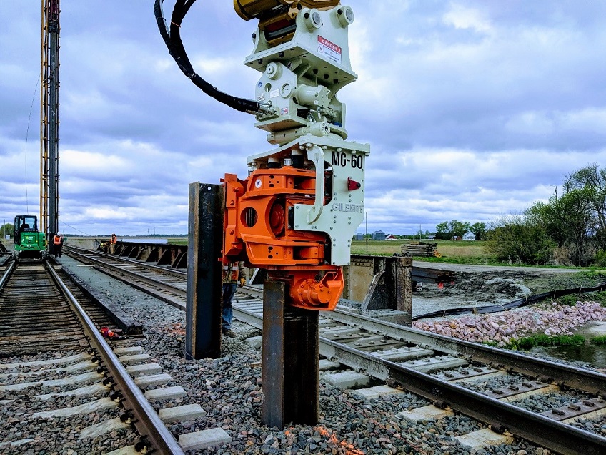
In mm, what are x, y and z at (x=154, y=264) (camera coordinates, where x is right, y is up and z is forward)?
(-7223, -1784, 21907)

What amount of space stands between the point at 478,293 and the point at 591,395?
11.3 meters

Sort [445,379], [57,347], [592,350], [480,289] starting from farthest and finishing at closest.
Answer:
[480,289] > [592,350] > [57,347] > [445,379]

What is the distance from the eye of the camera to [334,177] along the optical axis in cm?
363

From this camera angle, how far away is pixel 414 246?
110ft

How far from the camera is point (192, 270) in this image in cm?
573

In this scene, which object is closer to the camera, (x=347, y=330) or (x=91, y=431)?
(x=91, y=431)

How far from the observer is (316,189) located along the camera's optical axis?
3.52 meters

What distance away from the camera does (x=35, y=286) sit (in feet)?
45.2

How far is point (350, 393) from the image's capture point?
4.62 metres

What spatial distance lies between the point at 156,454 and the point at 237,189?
2229 mm

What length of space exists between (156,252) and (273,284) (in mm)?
21174

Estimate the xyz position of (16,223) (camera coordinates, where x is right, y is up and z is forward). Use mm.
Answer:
(-18434, 253, 29033)

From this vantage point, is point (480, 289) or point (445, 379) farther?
point (480, 289)

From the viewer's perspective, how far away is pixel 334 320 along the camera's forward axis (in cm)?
810

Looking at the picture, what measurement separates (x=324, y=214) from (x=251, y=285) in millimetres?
9044

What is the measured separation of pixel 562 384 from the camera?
486cm

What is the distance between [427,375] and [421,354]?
60.6 inches

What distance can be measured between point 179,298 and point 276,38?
797cm

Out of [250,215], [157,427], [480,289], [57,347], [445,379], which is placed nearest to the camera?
[157,427]

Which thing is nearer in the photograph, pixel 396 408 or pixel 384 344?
pixel 396 408

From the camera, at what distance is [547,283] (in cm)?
1567

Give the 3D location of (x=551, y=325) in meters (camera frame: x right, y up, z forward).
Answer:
(5.54, -2.18, 10.09)
